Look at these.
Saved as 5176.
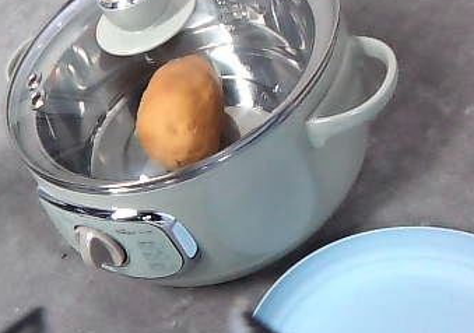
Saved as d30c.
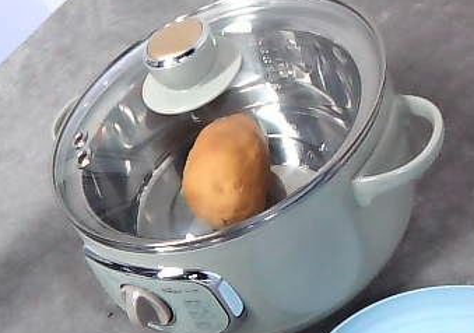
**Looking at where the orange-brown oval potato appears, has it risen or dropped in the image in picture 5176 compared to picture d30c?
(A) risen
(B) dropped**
(A) risen

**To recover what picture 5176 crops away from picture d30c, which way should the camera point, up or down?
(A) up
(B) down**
(A) up

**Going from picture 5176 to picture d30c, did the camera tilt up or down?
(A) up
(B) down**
(A) up

